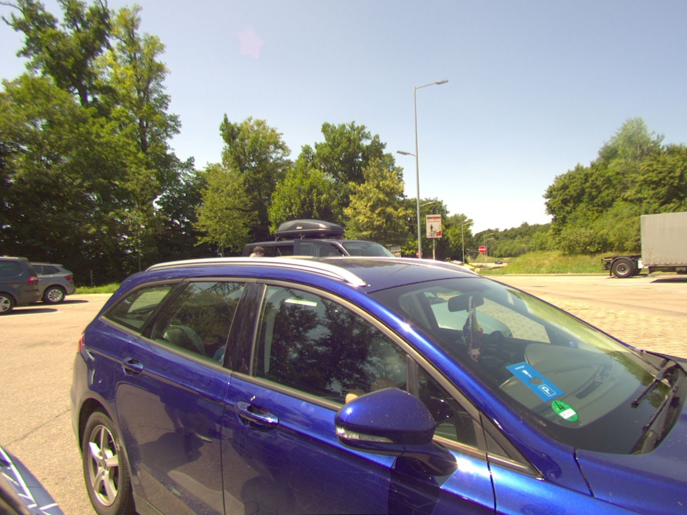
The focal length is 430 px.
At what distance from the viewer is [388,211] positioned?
77.1 feet

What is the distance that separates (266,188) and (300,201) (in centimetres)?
1707

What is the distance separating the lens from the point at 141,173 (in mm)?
30259

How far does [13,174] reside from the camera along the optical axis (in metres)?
27.1

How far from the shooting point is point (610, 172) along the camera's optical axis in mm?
46769

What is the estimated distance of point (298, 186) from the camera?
115ft

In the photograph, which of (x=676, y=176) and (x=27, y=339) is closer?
(x=27, y=339)

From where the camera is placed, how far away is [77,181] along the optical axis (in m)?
25.2

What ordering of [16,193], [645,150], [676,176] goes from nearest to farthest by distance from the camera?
[16,193]
[676,176]
[645,150]

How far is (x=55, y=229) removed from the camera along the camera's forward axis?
81.9 feet

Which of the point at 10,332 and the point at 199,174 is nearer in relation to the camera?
the point at 10,332

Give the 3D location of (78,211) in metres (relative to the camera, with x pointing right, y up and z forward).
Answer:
(-16.08, 2.74, 26.41)

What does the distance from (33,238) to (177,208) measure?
12734 mm

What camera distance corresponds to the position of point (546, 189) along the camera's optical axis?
50374 mm

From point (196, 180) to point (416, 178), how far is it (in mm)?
30236

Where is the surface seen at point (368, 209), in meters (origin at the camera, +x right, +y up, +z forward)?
(1.42, 2.64, 24.10)

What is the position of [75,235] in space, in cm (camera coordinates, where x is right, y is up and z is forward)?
(-1646, 129, 2673)

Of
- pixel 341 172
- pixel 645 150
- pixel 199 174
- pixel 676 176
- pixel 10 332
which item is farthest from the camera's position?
pixel 341 172

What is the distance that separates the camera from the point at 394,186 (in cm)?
2411

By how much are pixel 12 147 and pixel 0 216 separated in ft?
16.5

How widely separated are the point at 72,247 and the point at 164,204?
11.1 m

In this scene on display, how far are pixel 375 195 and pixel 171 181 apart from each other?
80.3ft

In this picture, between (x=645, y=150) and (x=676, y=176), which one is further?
(x=645, y=150)
